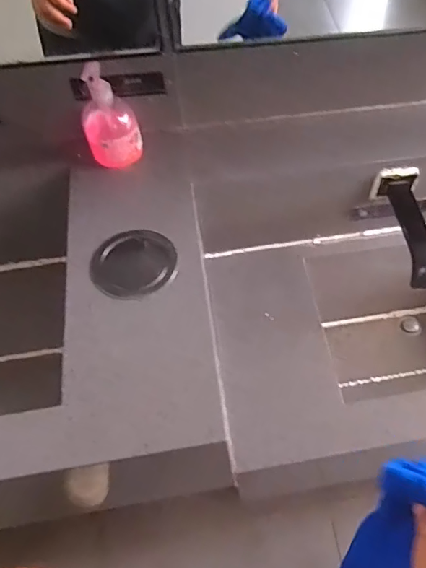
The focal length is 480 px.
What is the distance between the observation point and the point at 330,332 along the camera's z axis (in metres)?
1.08

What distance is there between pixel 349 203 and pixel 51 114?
28.63 inches

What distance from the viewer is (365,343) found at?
1066 mm

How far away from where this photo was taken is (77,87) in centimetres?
83.0

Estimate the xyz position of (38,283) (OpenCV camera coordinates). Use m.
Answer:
(-0.351, -0.001, 1.030)

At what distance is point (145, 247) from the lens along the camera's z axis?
2.509 feet

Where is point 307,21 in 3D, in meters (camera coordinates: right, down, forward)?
(0.467, -1.287, 2.368)

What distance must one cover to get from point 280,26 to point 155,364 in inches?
30.29

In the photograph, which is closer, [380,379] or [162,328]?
[162,328]

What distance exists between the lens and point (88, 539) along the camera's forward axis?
1.22 meters

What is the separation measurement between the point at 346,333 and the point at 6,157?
2.791ft

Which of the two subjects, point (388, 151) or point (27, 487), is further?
point (27, 487)

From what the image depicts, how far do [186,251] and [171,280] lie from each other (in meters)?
0.05

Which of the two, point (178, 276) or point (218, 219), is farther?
point (218, 219)

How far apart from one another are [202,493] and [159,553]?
176 millimetres

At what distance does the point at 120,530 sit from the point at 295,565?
0.44 metres

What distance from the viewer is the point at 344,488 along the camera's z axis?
111.3 cm

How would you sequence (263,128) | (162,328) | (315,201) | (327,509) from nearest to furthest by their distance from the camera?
(162,328) → (263,128) → (315,201) → (327,509)

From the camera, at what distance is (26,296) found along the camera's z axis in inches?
40.74

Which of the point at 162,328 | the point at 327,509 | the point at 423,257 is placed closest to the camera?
the point at 162,328

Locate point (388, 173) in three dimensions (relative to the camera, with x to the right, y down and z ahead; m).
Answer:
(0.314, -0.198, 0.842)

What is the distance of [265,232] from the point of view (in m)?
1.01

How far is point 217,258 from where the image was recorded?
0.99 meters
